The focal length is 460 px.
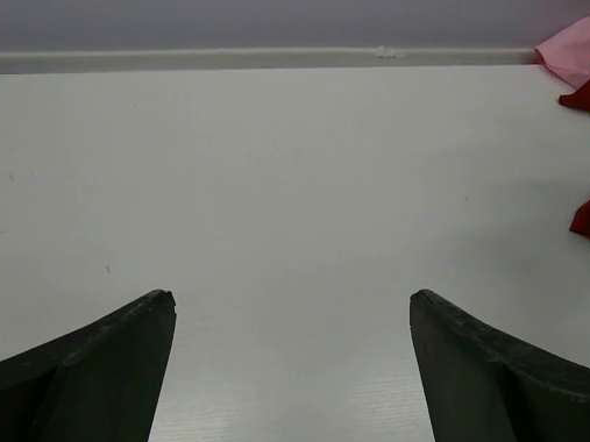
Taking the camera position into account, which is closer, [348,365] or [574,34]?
[348,365]

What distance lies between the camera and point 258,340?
394mm

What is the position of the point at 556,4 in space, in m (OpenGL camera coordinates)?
(0.319, 0.264, -0.554)

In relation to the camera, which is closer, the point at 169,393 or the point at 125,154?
the point at 169,393

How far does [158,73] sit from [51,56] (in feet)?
0.419

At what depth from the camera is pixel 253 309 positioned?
1.333ft

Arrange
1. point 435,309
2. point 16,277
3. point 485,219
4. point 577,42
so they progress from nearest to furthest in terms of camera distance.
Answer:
point 435,309, point 16,277, point 485,219, point 577,42

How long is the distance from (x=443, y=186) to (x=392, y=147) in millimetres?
71

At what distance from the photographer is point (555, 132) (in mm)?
533

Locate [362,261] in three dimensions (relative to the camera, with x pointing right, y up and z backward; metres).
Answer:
(0.065, -0.039, -0.437)

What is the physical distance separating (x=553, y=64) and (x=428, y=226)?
0.303 meters

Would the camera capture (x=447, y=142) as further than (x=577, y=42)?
No

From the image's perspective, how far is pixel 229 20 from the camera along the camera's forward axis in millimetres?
535

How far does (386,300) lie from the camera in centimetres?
41.9

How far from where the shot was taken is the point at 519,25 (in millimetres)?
576

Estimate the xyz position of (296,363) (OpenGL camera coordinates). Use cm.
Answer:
(0.1, -12.3, -38.6)

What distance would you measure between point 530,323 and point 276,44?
1.393 ft

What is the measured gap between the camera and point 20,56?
0.540 meters

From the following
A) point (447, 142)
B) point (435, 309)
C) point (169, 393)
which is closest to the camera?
point (435, 309)

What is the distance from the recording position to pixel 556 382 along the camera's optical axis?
6.9 centimetres

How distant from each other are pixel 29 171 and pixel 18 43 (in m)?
0.176

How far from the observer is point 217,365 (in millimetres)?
381

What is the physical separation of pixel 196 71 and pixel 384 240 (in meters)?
0.293
